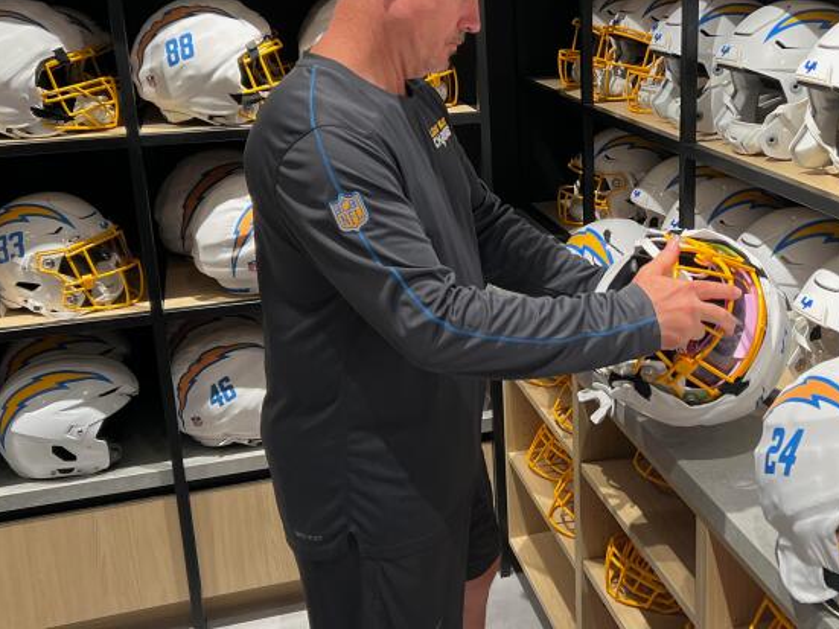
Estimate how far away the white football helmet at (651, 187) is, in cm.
249.8
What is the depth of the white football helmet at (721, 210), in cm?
226.4
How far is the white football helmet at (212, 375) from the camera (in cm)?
261.7
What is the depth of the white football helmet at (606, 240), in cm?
208.2
